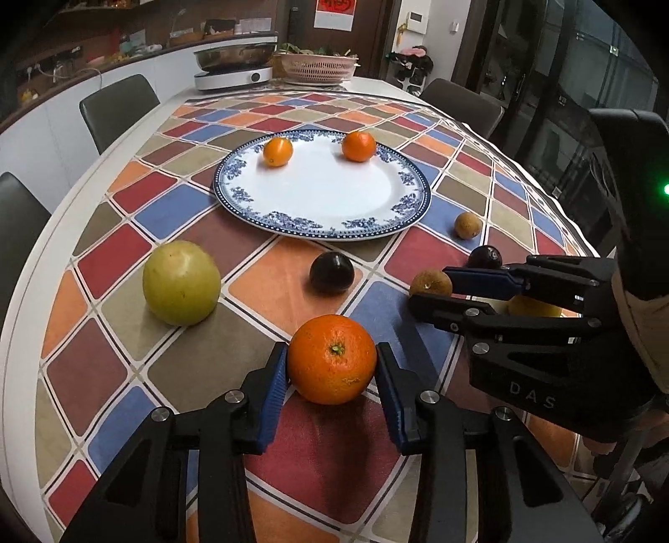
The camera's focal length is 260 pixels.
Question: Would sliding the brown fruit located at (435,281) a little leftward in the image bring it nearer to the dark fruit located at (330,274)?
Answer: yes

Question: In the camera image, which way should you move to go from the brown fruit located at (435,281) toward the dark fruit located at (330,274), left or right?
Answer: left

